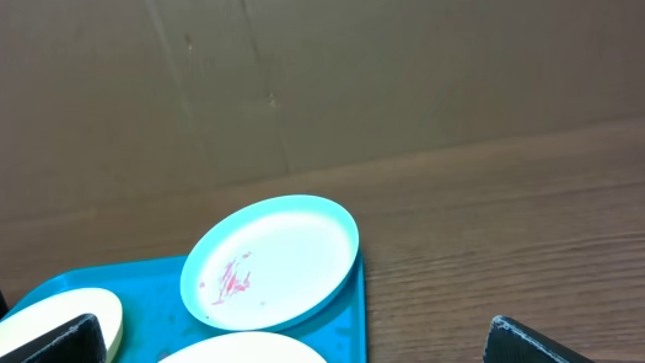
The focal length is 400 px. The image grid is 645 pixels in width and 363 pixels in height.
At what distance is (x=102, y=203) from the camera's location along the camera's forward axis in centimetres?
71.3

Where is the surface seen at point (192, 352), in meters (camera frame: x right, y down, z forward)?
(-0.103, 0.136, 0.306)

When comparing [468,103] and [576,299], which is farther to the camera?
[468,103]

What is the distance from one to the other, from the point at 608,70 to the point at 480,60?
15.5cm

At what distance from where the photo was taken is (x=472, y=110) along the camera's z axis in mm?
574

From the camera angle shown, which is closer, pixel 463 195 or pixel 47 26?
pixel 463 195

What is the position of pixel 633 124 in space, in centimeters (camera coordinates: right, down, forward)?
(39.1, -7.1, 53.1)

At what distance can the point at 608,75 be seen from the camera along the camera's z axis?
53.5 cm

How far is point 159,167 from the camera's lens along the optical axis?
67.5cm

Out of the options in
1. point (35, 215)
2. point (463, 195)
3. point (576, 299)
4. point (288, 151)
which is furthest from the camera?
point (35, 215)

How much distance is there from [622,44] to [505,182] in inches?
9.25

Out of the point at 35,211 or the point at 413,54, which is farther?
the point at 35,211

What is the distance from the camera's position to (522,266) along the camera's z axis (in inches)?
13.76

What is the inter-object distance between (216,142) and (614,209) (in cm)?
51.9

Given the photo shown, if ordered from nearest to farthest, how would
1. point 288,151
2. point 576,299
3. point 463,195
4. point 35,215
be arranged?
point 576,299
point 463,195
point 288,151
point 35,215

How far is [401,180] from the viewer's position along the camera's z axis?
54.0 cm

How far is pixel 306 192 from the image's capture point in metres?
0.570

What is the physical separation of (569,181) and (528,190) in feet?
0.138

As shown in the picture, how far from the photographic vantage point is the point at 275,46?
56.6 cm

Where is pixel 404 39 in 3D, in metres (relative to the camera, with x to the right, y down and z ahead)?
(0.109, -0.188, 0.545)

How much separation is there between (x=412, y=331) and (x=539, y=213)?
195mm

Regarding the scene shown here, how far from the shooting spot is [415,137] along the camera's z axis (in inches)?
23.62

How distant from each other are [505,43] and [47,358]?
584mm
